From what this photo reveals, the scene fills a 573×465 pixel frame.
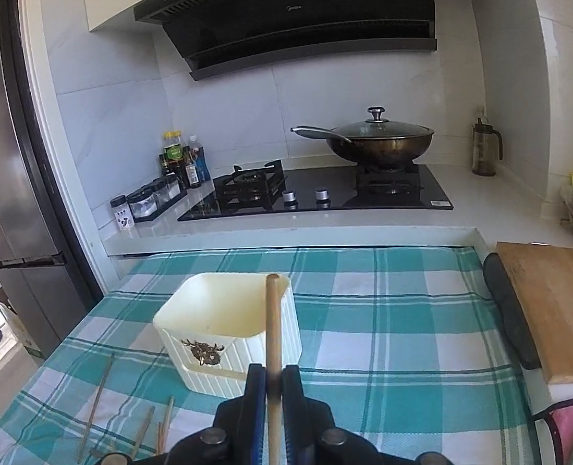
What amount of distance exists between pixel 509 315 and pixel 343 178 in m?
0.708

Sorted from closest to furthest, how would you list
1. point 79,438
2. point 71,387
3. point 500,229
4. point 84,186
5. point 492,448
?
point 492,448 → point 79,438 → point 71,387 → point 500,229 → point 84,186

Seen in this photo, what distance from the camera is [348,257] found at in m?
0.666

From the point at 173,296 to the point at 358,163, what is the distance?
2.071ft

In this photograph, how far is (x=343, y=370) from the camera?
40.4cm

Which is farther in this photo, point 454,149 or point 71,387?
point 454,149

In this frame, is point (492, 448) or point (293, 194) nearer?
point (492, 448)

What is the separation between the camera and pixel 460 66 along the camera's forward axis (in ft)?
3.023

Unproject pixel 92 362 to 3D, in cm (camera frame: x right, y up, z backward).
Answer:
(-36.2, -22.7, -47.8)

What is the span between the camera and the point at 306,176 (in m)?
1.083

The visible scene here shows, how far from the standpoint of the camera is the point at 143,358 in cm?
47.7

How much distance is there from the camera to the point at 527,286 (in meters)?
0.373

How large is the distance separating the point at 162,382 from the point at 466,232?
649 millimetres

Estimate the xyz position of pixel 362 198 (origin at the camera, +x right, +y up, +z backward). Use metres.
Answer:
(0.197, 0.091, -0.817)

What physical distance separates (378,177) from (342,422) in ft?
2.218

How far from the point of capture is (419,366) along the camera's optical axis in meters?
0.383

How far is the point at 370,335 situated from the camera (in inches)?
17.95
